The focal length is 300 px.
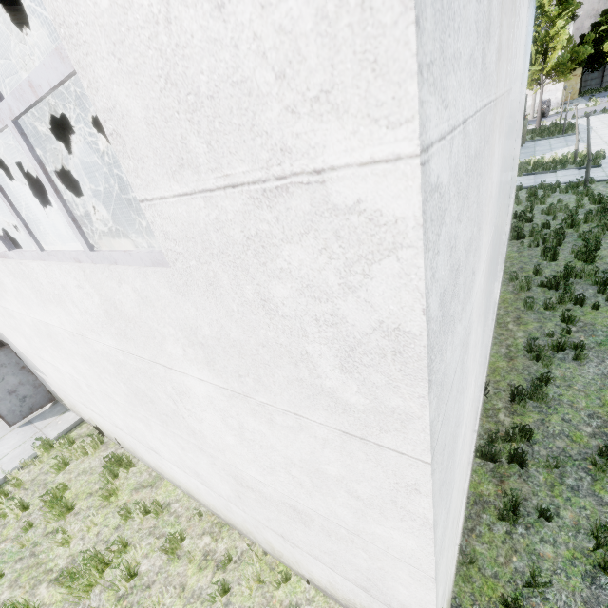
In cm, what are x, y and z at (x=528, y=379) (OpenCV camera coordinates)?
(468, 157, 634)

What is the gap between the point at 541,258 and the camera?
1023 cm

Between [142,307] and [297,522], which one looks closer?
[142,307]

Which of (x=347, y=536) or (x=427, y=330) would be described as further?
(x=347, y=536)

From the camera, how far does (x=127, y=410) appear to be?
15.0 feet

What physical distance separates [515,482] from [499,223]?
159 inches

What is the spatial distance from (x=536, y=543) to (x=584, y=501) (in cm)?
103

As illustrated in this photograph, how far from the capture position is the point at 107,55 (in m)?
1.17

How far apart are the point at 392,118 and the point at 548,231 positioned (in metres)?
14.6

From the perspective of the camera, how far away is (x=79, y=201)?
45.0 feet

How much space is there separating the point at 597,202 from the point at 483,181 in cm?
1581

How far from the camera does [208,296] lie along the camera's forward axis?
1.71 meters

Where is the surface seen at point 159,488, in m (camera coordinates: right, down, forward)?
(-2.91, 3.71, 6.10)

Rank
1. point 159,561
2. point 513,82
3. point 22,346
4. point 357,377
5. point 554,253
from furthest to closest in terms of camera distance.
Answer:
point 554,253 > point 22,346 > point 159,561 > point 513,82 > point 357,377

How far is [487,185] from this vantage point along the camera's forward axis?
246 centimetres

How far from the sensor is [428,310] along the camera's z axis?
42.3 inches

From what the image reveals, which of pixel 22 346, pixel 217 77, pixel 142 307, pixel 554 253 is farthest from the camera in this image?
pixel 554 253

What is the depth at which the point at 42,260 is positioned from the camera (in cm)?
311

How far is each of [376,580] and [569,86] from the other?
6749 cm

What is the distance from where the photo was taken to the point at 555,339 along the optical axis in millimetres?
7098

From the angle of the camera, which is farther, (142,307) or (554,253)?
(554,253)

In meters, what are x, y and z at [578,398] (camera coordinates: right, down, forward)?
(5.18, 1.79, 5.74)

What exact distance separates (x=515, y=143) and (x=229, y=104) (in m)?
8.74
